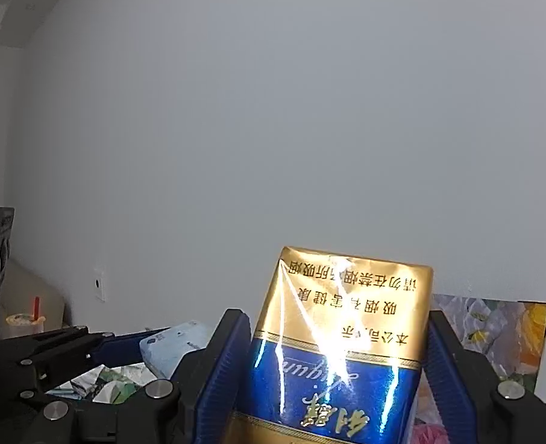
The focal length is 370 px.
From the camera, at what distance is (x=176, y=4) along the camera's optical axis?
0.852 m

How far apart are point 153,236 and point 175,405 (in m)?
0.831

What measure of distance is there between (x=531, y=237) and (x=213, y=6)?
2.626 feet

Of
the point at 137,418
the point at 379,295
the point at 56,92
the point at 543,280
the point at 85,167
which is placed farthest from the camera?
the point at 56,92

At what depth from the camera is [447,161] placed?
1.478 ft

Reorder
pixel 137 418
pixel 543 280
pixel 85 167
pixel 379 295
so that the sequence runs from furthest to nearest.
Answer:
pixel 85 167 → pixel 543 280 → pixel 379 295 → pixel 137 418

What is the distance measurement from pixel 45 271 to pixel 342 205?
146.6 centimetres

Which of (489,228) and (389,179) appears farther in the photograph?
(389,179)

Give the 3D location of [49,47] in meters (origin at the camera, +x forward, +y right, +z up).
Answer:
(1.609, -1.274, 0.934)

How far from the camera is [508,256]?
0.397 meters

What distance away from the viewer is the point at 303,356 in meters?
0.106

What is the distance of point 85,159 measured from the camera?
113.4 cm

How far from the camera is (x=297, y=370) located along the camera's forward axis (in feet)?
0.340

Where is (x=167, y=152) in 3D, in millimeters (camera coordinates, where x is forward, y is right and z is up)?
(831, -249, 159)

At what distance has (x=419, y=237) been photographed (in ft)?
1.557

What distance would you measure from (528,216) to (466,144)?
126 millimetres

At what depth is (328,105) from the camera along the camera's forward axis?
570 mm

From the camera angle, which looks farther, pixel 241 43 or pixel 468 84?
pixel 241 43

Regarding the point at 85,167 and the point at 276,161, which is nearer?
the point at 276,161

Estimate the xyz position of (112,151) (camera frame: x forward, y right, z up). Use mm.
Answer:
(1005, -474, 201)

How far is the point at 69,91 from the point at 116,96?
490mm

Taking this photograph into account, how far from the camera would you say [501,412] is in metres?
0.062

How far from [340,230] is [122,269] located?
67.5 cm
